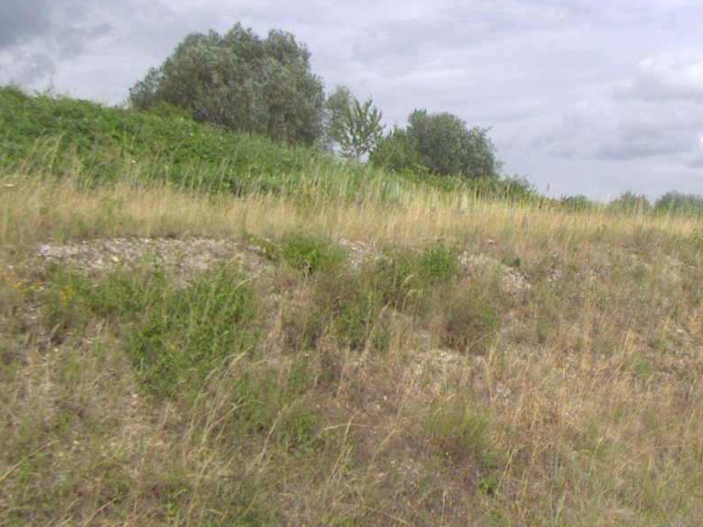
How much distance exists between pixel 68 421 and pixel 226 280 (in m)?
2.02

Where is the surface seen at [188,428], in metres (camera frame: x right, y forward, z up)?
(-1.05, 5.90, -1.04)

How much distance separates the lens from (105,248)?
752 centimetres

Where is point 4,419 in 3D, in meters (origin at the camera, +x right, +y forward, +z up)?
(-2.07, 5.52, -0.90)

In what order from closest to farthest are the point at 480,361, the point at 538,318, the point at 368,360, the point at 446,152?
1. the point at 368,360
2. the point at 480,361
3. the point at 538,318
4. the point at 446,152

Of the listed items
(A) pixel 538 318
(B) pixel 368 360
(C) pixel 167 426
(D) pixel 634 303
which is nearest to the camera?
(C) pixel 167 426

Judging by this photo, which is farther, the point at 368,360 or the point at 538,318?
the point at 538,318

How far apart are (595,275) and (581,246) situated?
0.93 meters

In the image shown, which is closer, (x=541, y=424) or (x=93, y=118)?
(x=541, y=424)

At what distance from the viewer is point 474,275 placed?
870 centimetres

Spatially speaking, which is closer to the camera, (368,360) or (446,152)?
(368,360)

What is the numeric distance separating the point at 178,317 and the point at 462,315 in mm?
2852

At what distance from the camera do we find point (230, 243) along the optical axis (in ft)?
27.7

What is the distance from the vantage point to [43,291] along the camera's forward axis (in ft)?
21.4

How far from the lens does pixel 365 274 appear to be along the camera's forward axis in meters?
8.15

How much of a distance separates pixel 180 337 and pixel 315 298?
156cm

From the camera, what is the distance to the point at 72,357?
20.0ft

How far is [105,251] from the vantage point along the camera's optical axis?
751cm

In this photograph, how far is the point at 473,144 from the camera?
74.2 meters

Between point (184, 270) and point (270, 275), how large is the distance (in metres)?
0.80

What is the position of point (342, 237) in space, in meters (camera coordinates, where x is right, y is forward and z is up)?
(-0.08, 9.51, 0.26)

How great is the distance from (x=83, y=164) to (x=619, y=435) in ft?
37.5

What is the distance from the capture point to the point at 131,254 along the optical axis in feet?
24.4
